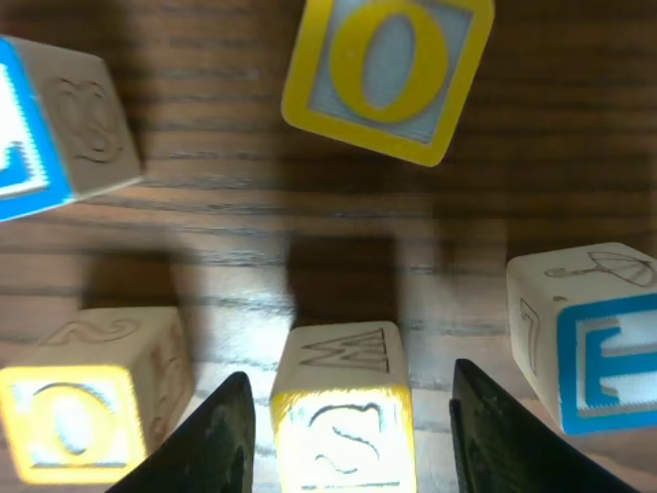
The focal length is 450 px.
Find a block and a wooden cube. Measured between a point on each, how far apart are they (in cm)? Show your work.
Block: pixel (611, 314), depth ~ 8.5 cm
Wooden cube: pixel (93, 395), depth ~ 9.4 cm
Offset in the image plane ~ 10.6 cm
Depth offset = 9.4 - 8.5 = 0.9 cm
Distance = sqrt(offset in the image plane**2 + depth offset**2) = sqrt(10.6**2 + 0.9**2) = 10.6 cm
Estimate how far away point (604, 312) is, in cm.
8.5
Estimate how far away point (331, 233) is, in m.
0.114
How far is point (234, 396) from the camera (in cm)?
8.3
